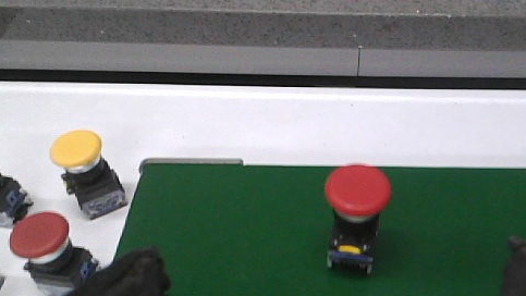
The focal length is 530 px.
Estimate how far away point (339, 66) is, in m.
0.561
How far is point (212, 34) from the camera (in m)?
0.521
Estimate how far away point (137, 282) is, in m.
0.092
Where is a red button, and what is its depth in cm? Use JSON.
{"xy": [357, 188], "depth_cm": 30.7}
